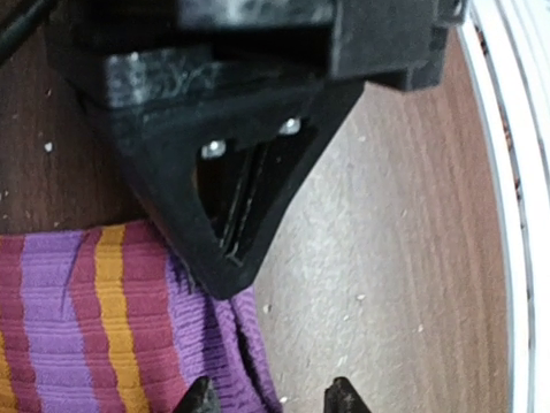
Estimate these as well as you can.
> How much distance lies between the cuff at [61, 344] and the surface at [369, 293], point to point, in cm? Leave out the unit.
11.8
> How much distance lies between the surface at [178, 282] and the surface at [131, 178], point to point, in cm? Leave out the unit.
5.7
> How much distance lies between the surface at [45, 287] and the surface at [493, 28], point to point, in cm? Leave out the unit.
26.4
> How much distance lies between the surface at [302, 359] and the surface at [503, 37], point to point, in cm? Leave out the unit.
21.5
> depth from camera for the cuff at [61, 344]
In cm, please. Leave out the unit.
11.4
